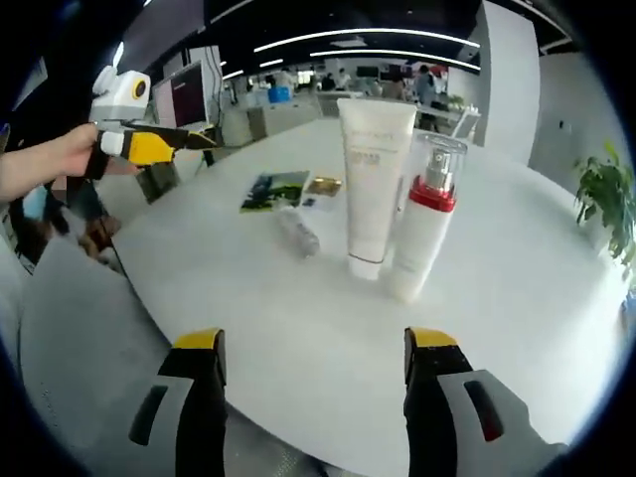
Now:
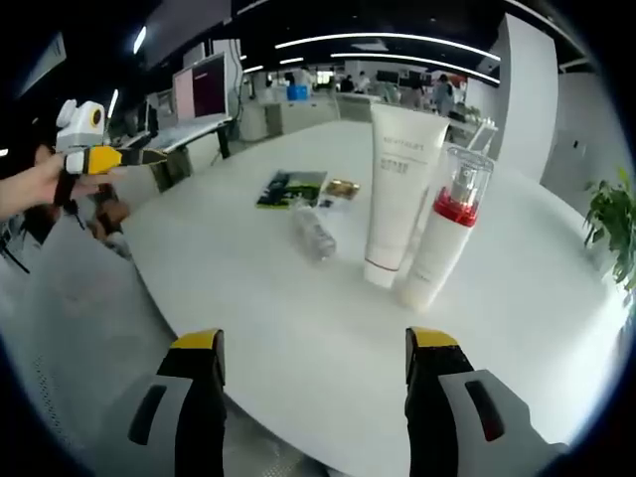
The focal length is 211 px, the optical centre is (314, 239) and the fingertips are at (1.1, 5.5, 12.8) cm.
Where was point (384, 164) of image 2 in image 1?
[354, 157]
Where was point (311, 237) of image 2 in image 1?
[295, 235]
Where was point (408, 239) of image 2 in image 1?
[388, 231]
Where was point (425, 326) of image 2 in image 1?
[424, 326]
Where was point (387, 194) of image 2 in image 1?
[361, 187]
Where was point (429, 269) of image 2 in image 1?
[413, 259]
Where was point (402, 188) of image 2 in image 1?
[376, 179]
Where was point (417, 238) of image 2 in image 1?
[397, 229]
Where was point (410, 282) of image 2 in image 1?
[396, 273]
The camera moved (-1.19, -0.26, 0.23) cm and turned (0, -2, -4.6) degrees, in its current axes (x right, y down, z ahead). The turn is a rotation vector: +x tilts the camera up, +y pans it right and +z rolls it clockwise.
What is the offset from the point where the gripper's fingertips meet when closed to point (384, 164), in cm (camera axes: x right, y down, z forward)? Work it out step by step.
In image 1: (354, 157)
Lens distortion: too large to triangulate
Depth by eye ≈ 15.5 cm
Right of the camera ≈ 5.6 cm
Down from the camera ≈ -6.0 cm
From the fingertips = (right, down, depth) - fingertips = (5.6, -6.0, 15.5) - (1.1, 5.5, 12.8) = (4.5, -11.5, 2.7) cm
Between the fingers? no
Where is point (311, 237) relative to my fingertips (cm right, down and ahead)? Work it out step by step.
In image 1: (295, 235)
Lens distortion: small
Corrected for the turn = (295, 235) rotated by (0, 2, 4.6) degrees = (303, 234)
Disparity in x = 303 - 311 = -8 px, too small to triangulate
Depth by eye ≈ 27.5 cm
Right of the camera = (x - centre x) * depth / focal length = (311 - 314) * 27.5 / 211 = -0.4 cm
Down from the camera = (y - centre y) * depth / focal length = (237 - 239) * 27.5 / 211 = -0.3 cm
From the fingertips = (right, down, depth) - fingertips = (-0.4, -0.3, 27.5) - (1.1, 5.5, 12.8) = (-1.5, -5.8, 14.7) cm
Between the fingers? no
